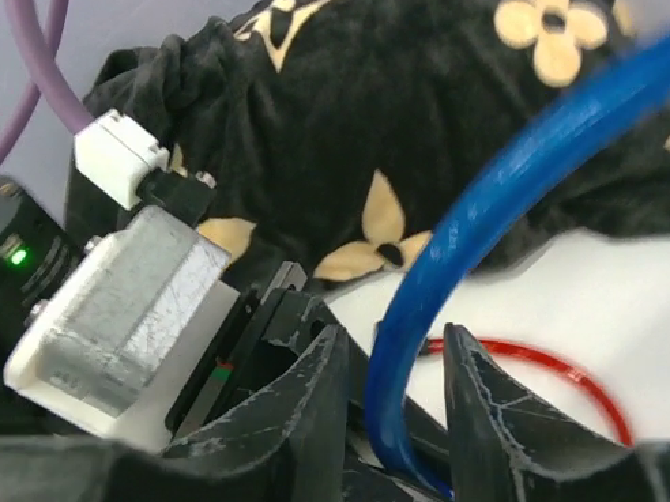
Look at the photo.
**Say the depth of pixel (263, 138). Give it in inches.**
20.5 in

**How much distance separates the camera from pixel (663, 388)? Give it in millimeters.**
417 mm

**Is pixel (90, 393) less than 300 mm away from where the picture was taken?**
Yes

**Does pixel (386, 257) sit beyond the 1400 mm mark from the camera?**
No

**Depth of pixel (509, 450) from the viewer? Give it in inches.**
2.7 in

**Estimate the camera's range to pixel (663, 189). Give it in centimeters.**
49.1 cm

